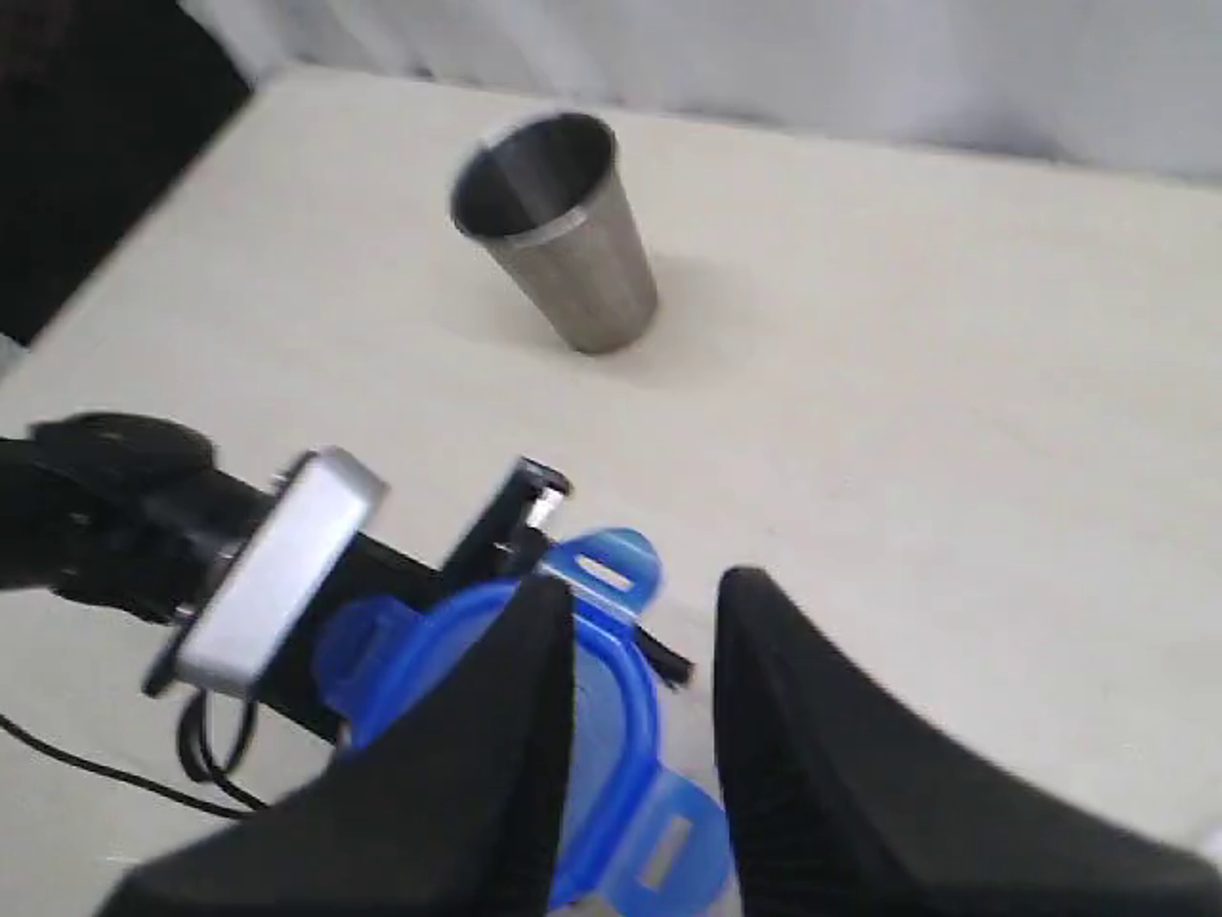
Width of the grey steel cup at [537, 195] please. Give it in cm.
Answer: 7cm
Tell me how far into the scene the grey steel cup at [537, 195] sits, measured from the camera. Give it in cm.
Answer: 50cm
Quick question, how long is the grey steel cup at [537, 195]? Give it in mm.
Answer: 123mm
